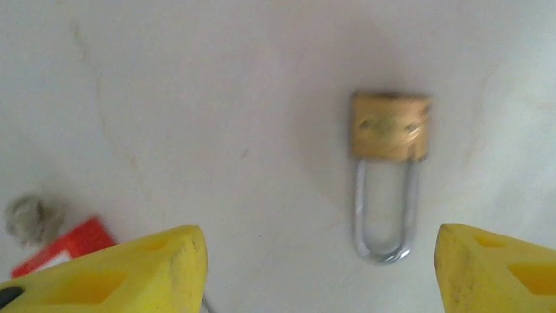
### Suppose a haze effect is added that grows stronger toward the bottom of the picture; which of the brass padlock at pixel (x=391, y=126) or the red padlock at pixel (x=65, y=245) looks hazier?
the red padlock

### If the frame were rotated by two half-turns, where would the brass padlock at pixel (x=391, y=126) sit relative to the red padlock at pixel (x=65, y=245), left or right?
right

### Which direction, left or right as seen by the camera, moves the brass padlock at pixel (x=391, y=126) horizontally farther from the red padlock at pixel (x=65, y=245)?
right

